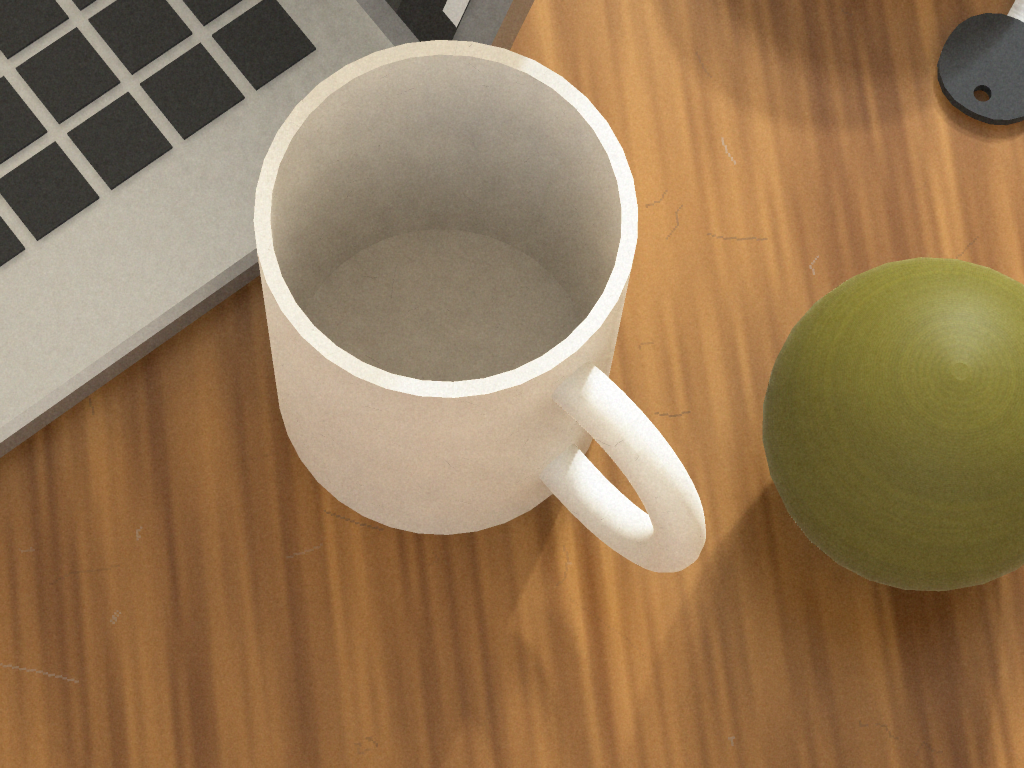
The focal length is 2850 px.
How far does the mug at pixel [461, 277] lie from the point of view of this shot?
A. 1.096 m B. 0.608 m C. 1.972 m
B
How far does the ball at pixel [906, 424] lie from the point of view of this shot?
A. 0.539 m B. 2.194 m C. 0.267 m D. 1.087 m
A
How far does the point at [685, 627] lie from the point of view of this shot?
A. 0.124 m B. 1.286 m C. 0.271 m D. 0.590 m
D
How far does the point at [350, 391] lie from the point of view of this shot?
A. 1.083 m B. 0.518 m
B
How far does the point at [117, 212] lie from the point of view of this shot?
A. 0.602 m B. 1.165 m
A
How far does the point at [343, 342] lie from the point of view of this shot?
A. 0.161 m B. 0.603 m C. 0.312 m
B
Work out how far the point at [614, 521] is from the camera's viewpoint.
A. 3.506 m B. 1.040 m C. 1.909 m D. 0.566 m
D
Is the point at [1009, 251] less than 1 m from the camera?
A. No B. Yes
B
